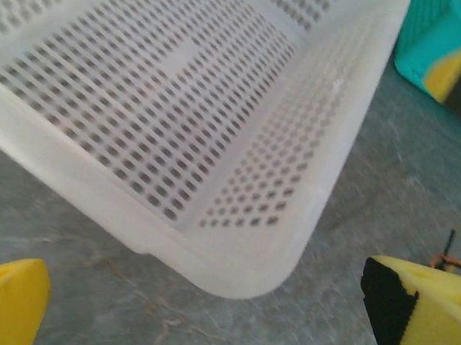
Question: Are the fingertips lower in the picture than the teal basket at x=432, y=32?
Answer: yes

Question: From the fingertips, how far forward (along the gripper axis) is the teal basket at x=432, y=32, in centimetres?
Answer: 32.5 cm

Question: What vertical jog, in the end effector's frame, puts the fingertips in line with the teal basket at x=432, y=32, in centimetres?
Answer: 4.0 cm up

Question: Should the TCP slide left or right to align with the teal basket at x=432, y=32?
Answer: right

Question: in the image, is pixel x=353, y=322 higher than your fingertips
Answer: no

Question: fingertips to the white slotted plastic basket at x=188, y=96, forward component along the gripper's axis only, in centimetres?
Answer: 21.3 cm

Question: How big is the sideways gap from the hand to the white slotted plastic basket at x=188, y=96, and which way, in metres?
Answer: 0.014 m left

